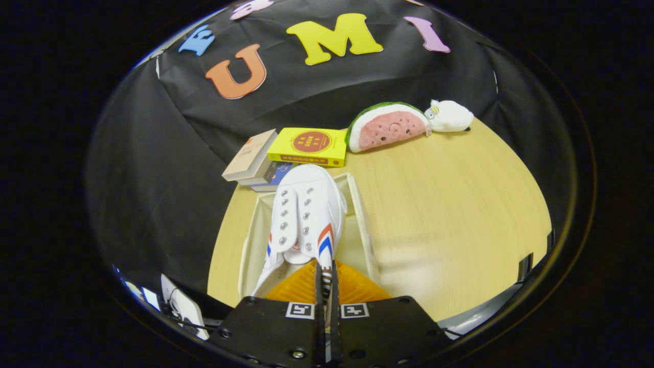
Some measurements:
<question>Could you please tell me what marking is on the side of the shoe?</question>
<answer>Red and blue stripes</answer>
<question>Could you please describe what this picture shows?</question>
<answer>A gripper's wide-angle view shows a shoe in a shallow tray on a wooden table, with books, a watermelon-slice plush and a small white soft object behind it, and colourful letters on a black cloth backdrop.</answer>
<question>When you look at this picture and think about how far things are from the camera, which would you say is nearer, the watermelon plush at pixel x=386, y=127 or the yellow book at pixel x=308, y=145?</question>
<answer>the watermelon plush</answer>
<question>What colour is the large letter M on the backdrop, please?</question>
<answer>Yellow</answer>
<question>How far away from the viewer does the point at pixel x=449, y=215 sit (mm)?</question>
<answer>307 mm</answer>
